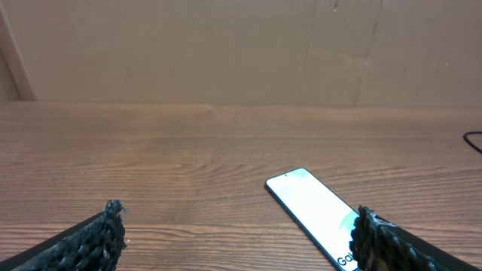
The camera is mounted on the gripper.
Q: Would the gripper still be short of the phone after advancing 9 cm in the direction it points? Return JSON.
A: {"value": true}
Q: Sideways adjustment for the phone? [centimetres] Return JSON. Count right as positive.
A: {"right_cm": 10.3}
